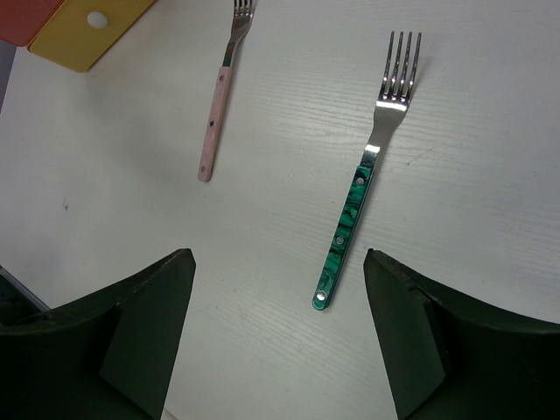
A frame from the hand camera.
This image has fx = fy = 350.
depth order point (243, 230) vs point (493, 188) - farther = point (243, 230)
point (106, 142) depth (from camera) (inches) = 17
point (192, 243) z-depth (inches) = 14
camera-to-point (490, 290) distance (inches) = 9
point (161, 296) z distance from camera (inches) = 4
point (262, 322) depth value (inches) = 12
